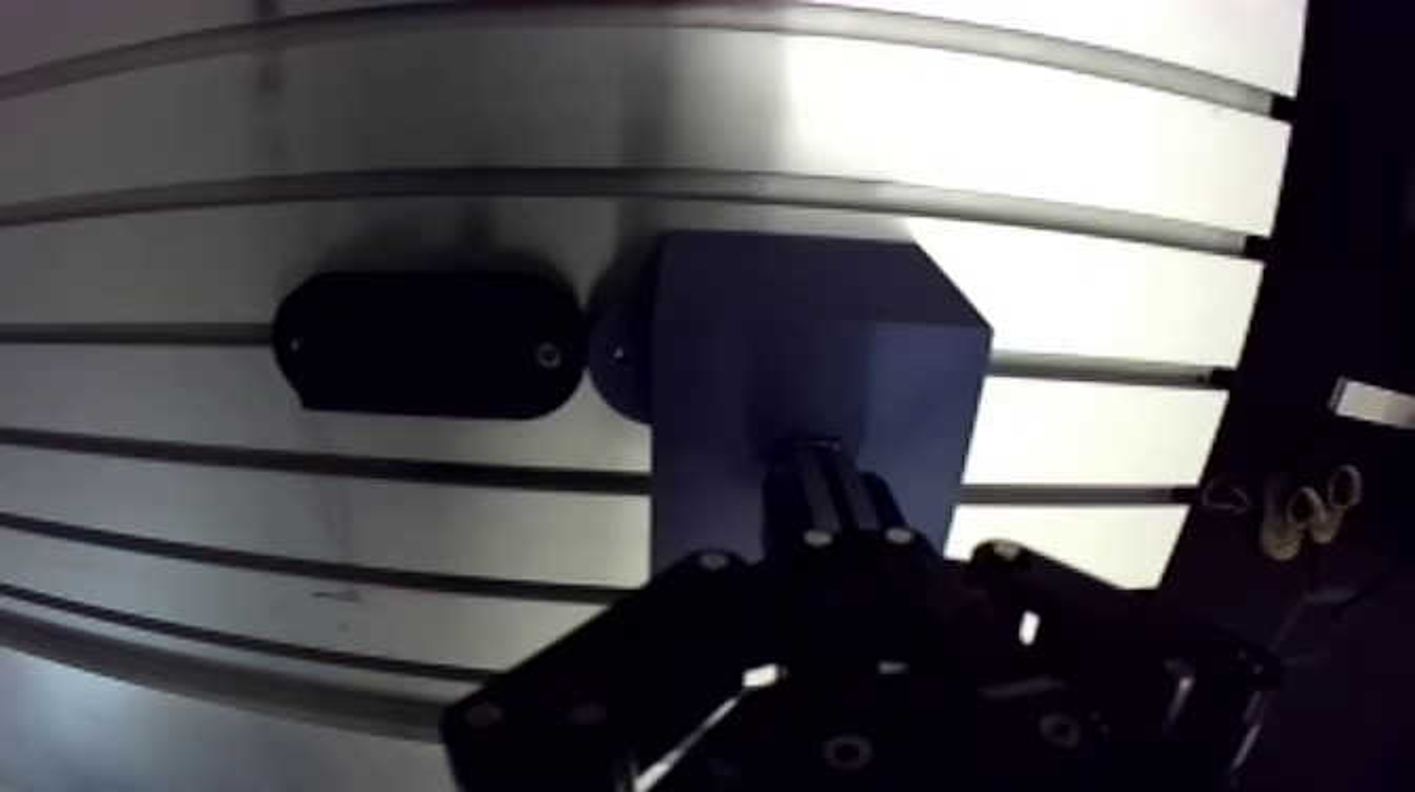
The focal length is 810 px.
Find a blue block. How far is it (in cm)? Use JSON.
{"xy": [822, 340], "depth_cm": 17.0}
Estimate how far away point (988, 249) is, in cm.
22.9
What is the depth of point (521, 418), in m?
0.24
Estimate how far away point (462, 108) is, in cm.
21.4
